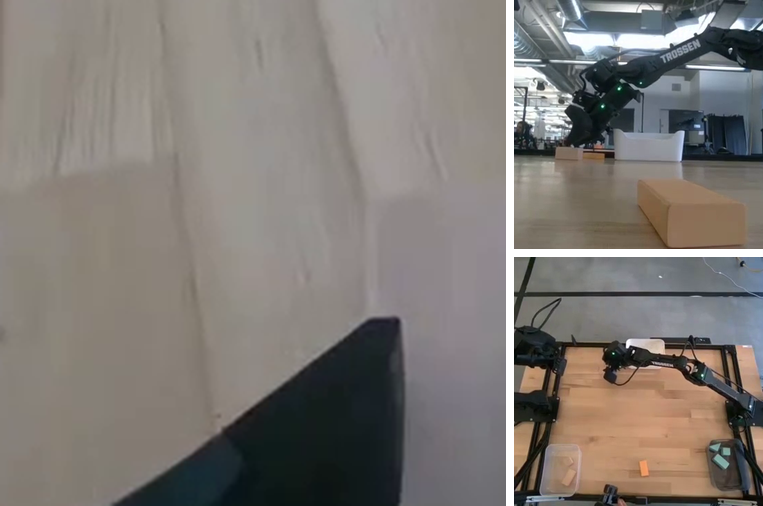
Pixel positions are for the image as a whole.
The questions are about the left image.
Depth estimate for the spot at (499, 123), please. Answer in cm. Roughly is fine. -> 16 cm
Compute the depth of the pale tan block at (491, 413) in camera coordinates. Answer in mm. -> 137 mm
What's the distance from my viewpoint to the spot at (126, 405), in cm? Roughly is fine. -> 16 cm
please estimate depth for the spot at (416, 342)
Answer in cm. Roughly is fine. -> 15 cm
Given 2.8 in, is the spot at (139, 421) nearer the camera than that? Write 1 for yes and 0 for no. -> 0
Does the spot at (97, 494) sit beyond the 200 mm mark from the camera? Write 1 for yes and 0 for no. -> 0
